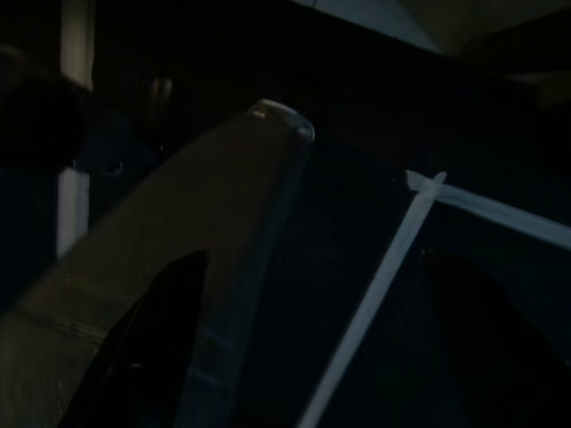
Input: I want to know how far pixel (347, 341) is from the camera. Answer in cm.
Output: Roughly 75.0 centimeters.
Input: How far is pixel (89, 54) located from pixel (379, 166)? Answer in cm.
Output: My estimate is 52.2 centimeters.
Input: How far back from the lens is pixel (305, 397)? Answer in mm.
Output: The camera is 814 millimeters from pixel (305, 397).
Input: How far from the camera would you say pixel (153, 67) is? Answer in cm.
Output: About 59.8 centimeters from the camera.
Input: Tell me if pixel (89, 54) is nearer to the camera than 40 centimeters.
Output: No.
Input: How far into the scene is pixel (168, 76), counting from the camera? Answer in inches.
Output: About 23.6 inches from the camera.
